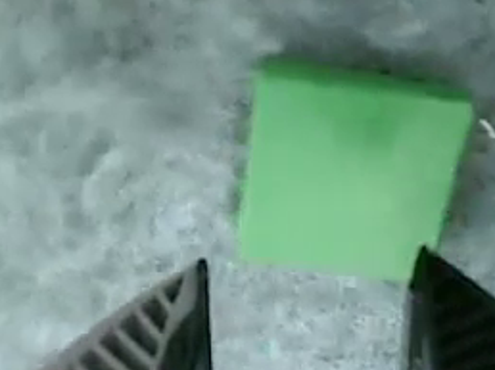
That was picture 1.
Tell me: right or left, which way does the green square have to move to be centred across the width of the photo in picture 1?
left
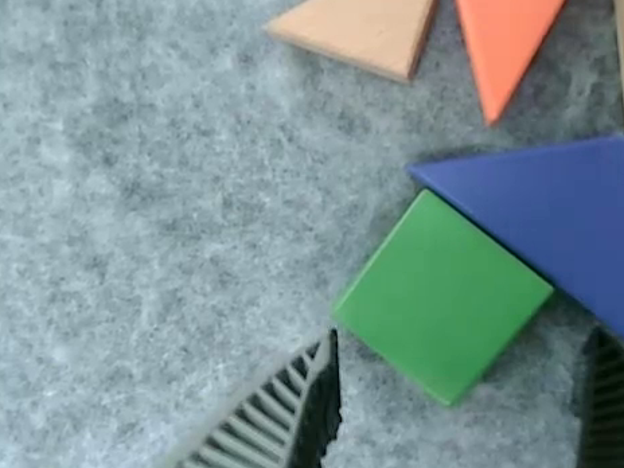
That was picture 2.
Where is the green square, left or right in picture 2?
right
